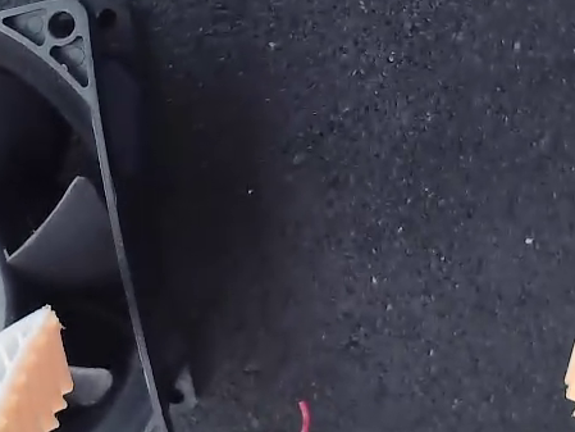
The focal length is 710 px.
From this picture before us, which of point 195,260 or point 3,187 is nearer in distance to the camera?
point 3,187

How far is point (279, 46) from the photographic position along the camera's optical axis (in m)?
0.14

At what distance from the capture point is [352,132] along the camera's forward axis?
0.14 m

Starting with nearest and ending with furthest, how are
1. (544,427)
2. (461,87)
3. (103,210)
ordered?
(103,210) < (461,87) < (544,427)

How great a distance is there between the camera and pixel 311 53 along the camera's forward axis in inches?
5.35

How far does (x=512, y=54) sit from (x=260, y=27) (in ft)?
0.17

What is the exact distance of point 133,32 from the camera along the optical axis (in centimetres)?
13.3

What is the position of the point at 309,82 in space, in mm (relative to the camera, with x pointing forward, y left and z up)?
(137, -4, 26)

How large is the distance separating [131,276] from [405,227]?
0.06 m

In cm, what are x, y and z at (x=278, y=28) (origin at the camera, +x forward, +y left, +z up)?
(13.5, 0.2, 3.7)

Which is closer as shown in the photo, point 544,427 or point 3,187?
point 3,187

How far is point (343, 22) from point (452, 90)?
2.6 cm

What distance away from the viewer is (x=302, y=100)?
138 mm

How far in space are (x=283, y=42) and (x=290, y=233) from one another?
0.128 feet

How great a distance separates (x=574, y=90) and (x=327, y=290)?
0.07m

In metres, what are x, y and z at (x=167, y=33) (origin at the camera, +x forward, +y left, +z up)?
(0.135, 0.024, 0.036)

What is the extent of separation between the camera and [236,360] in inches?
6.04

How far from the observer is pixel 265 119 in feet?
0.46

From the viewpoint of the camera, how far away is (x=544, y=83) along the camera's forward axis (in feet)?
0.45

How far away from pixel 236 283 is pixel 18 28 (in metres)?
0.07

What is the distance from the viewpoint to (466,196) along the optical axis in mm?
143

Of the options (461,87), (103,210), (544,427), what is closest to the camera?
(103,210)
